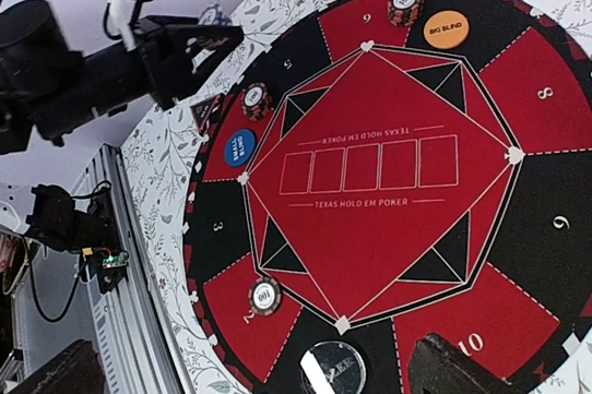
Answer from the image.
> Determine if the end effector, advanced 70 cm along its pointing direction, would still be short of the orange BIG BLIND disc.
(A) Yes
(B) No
B
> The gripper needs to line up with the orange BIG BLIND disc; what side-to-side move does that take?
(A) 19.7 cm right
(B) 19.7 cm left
A
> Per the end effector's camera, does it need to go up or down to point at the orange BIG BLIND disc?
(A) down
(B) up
B
